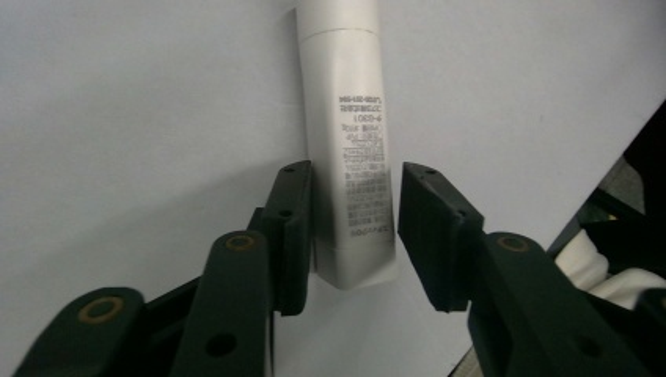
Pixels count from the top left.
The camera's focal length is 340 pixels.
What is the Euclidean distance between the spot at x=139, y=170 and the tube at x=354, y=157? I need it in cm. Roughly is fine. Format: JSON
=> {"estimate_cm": 6}
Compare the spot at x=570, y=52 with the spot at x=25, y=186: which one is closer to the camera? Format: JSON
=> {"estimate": "spot at x=25, y=186"}
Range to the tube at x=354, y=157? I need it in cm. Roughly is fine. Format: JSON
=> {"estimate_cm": 9}
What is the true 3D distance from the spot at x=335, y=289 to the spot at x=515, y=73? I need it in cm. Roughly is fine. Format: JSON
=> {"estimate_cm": 13}
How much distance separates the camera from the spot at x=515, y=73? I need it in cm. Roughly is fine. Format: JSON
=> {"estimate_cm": 15}
